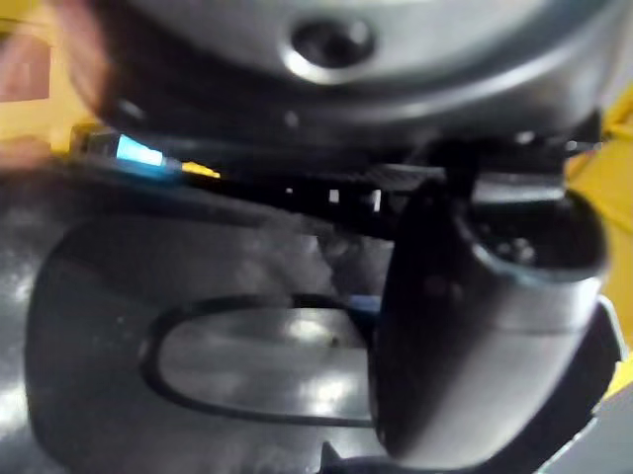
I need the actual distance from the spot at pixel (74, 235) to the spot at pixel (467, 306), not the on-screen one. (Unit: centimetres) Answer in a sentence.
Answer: The Euclidean distance from the spot at pixel (74, 235) to the spot at pixel (467, 306) measures 10.8 centimeters.
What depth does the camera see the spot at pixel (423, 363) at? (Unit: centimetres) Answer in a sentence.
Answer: The spot at pixel (423, 363) has a depth from the camera of 6.5 centimeters.
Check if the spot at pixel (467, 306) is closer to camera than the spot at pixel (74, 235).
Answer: Yes.
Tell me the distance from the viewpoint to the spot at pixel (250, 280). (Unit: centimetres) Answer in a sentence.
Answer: The distance from the camera to the spot at pixel (250, 280) is 9.2 centimeters.
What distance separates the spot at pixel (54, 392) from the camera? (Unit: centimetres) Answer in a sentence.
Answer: Relative to the camera, the spot at pixel (54, 392) sits at a depth of 9.4 centimeters.
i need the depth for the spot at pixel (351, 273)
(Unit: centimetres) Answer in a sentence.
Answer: The distance between the lens and the spot at pixel (351, 273) is 9.3 centimeters.
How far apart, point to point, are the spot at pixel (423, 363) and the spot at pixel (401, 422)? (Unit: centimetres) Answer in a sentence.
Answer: The spot at pixel (423, 363) and the spot at pixel (401, 422) sit about 2.1 centimeters from each other.
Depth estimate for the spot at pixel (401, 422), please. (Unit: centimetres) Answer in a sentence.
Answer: In this image, the depth of the spot at pixel (401, 422) is roughly 7.5 centimeters.
